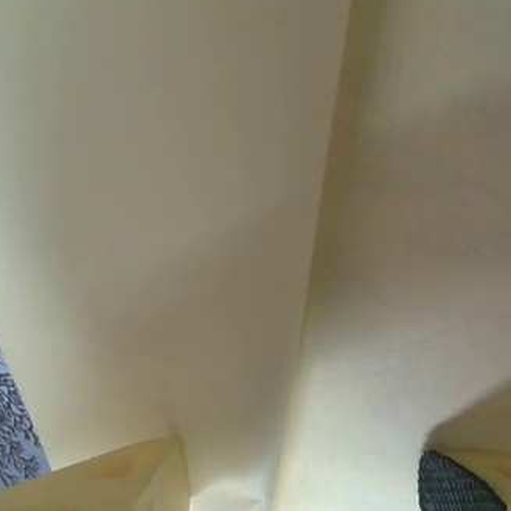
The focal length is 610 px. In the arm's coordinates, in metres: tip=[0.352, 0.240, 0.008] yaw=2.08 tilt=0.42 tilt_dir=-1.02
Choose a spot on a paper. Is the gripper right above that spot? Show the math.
Paper: at (281, 170)
Going straight down, the gripper lands at: (331, 450)
Error right in the image ≈ -0.005 m
Error up in the image ≈ 0.046 m
Image right, in the arm's axes = (cos(yaw), sin(yaw)) = (cos(2.08), sin(2.08)) = (-0.487, 0.873)
Image up, in the arm's axes = (-sin(yaw), cos(yaw)) = (-0.873, -0.487)
Move = error right * image right + error up * image up = -0.005 * (-0.487, 0.873) + 0.046 * (-0.873, -0.487) = (-0.038, -0.027) m
Goal = tip + move = (0.352, 0.240) + (-0.038, -0.027) = (0.314, 0.213) m
Length of the move = sqrt((-0.038)^2 + (-0.027)^2) = 0.047 m
Lined up (within 0.02 m)? 0.047 >= 0.02, so no
